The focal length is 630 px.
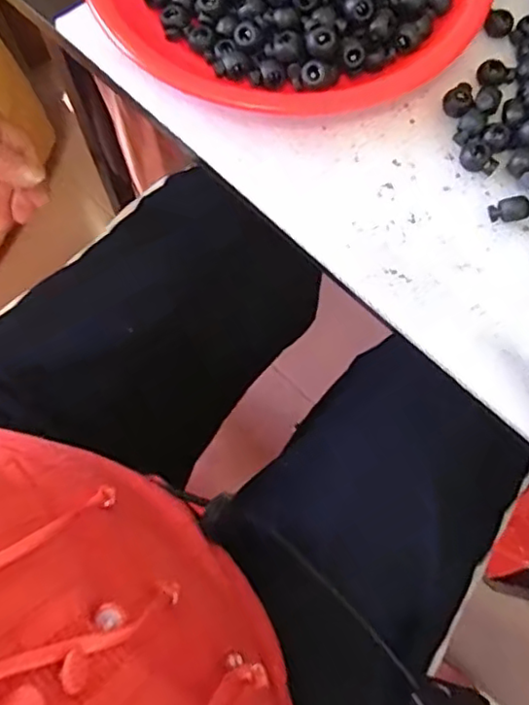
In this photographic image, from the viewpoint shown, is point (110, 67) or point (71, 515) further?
point (110, 67)

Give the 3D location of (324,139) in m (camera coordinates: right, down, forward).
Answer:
(0.032, -0.114, 0.321)

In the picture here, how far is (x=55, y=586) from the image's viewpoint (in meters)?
0.24

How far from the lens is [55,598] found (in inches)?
9.43

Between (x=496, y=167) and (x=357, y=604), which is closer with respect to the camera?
(x=496, y=167)

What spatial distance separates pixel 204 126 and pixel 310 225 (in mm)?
82

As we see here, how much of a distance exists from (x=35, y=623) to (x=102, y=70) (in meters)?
0.27

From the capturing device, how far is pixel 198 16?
1.047 ft

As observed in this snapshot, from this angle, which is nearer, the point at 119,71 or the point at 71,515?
the point at 71,515

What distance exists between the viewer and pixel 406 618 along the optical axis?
0.40 metres

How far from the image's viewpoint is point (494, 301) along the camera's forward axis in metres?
0.30

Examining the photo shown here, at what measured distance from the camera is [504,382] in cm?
29.6

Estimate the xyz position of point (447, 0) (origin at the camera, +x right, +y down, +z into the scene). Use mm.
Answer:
(101, -194, 322)

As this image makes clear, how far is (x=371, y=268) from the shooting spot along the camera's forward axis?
0.30 meters

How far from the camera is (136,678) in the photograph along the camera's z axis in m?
0.24

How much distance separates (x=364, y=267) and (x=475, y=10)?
156 millimetres

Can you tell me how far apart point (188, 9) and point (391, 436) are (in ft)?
1.03

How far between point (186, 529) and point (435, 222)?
0.22m

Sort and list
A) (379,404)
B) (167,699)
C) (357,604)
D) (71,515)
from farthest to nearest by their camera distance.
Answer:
(379,404) > (357,604) > (71,515) > (167,699)

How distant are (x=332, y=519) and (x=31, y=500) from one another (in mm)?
238

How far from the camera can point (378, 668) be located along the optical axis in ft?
1.35

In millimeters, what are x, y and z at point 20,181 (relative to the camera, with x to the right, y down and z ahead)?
(-170, -121, 427)

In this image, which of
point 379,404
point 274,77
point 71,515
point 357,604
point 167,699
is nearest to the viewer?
point 167,699
